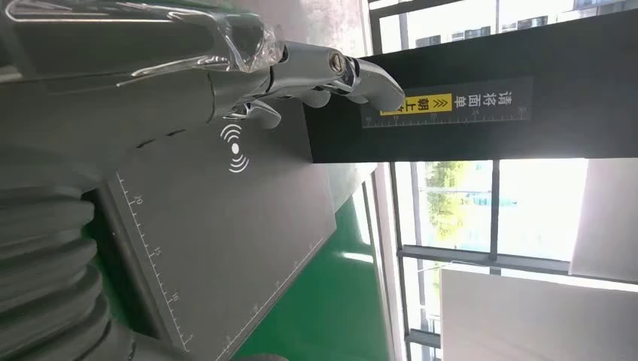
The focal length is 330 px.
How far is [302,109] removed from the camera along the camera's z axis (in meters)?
0.458

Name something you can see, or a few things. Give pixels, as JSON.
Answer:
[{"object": "plate", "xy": [226, 226]}]
